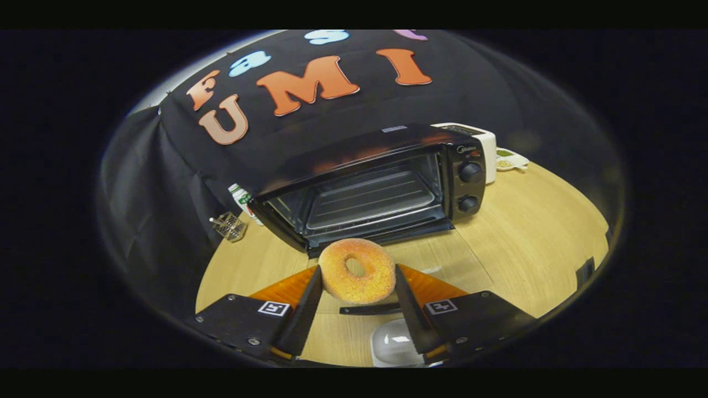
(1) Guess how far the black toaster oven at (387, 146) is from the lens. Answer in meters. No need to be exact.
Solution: Approximately 0.25 m.
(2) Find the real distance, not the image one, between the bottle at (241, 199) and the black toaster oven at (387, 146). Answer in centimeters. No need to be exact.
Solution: approx 50 cm
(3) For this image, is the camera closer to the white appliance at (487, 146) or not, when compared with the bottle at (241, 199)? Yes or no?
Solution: Yes
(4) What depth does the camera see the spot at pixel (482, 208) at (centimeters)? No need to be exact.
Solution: Around 31 cm.
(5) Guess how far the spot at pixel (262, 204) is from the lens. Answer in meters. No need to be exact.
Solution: Around 0.26 m.
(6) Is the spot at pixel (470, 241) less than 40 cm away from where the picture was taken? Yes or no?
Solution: Yes
